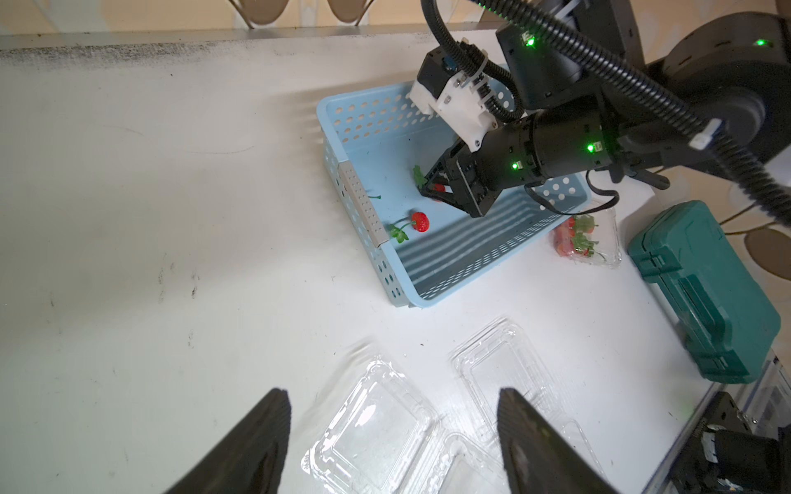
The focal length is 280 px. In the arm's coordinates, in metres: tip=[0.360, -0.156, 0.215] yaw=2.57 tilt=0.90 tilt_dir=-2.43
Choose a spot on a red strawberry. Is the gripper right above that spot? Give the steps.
Red strawberry: at (418, 218)
Spot straight below the gripper: (325, 377)
Error right in the picture: about 0.096 m
Error up in the picture: about 0.170 m
Picture right, in the arm's axes = (cos(yaw), sin(yaw)) = (cos(2.57), sin(2.57)) = (-0.841, 0.541)
Picture up, in the arm's axes = (-sin(yaw), cos(yaw)) = (-0.541, -0.841)
Move = error right * picture right + error up * picture up = 0.096 * (-0.841, 0.541) + 0.170 * (-0.541, -0.841) = (-0.173, -0.091) m
Goal = tip + move = (0.360, -0.156) + (-0.173, -0.091) = (0.187, -0.247) m
Length of the move = sqrt((-0.173)^2 + (-0.091)^2) = 0.195 m
Lined up (within 0.02 m)? 0.195 >= 0.02, so no
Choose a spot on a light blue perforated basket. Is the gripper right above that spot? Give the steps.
Light blue perforated basket: at (380, 138)
Spot straight below the gripper: (325, 377)
Error right in the picture: about 0.045 m
Error up in the picture: about 0.272 m
Picture right, in the arm's axes = (cos(yaw), sin(yaw)) = (cos(2.57), sin(2.57)) = (-0.841, 0.541)
Picture up, in the arm's axes = (-sin(yaw), cos(yaw)) = (-0.541, -0.841)
Move = error right * picture right + error up * picture up = 0.045 * (-0.841, 0.541) + 0.272 * (-0.541, -0.841) = (-0.185, -0.204) m
Goal = tip + move = (0.360, -0.156) + (-0.185, -0.204) = (0.175, -0.360) m
Length of the move = sqrt((-0.185)^2 + (-0.204)^2) = 0.275 m
Lined up (within 0.02 m)? 0.275 >= 0.02, so no
